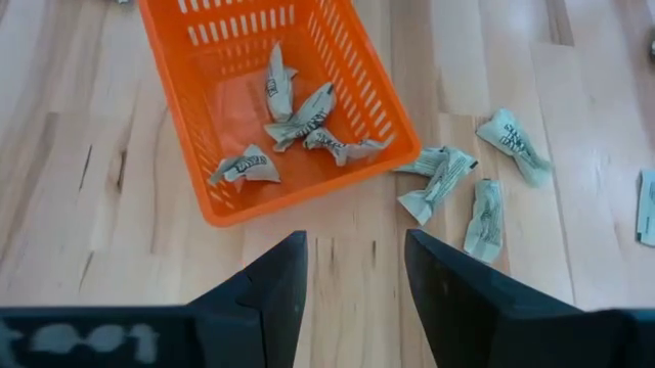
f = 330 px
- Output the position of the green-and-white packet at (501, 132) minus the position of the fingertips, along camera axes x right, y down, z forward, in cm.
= (11.6, -6.0, 13.1)
